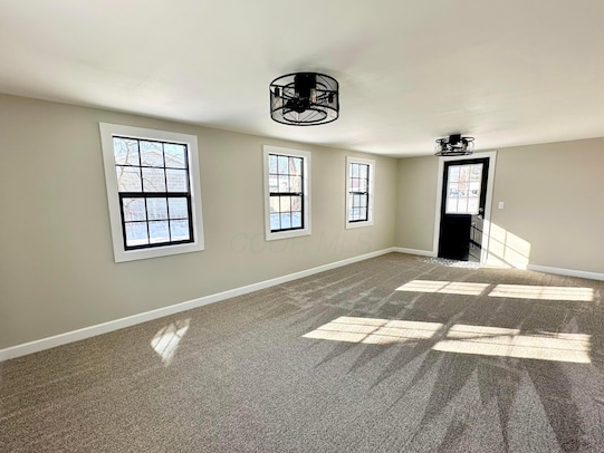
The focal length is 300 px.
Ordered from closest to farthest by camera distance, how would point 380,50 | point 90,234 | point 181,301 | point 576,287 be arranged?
point 380,50, point 90,234, point 181,301, point 576,287

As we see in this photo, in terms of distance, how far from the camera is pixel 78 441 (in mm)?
1642

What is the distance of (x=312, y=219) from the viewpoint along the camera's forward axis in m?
5.18

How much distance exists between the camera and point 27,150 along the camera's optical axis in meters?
2.59

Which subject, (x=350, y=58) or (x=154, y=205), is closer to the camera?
(x=350, y=58)

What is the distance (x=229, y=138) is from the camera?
3950 millimetres

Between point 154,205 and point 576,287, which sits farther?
point 576,287

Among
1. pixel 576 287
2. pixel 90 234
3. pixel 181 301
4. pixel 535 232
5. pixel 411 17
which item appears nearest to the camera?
pixel 411 17

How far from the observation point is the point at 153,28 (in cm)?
162

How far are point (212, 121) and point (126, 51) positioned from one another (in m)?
1.58

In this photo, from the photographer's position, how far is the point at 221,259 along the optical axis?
13.0ft

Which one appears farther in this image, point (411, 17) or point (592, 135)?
point (592, 135)

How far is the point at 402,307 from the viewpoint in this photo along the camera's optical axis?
143 inches

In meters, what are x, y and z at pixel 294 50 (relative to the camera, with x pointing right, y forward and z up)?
(-0.05, 1.87, 1.06)

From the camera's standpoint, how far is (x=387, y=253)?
6.89 metres

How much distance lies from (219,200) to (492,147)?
16.2 feet

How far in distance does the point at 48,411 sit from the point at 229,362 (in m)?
1.20

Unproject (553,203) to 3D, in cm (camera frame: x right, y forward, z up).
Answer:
(420, 503, 37)

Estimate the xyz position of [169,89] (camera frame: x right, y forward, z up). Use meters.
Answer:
(-1.08, 2.48, 1.11)

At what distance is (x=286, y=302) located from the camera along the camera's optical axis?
383 cm

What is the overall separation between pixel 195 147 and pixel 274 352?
2517mm

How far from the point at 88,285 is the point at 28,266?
0.49 meters

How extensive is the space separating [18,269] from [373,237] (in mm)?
5724
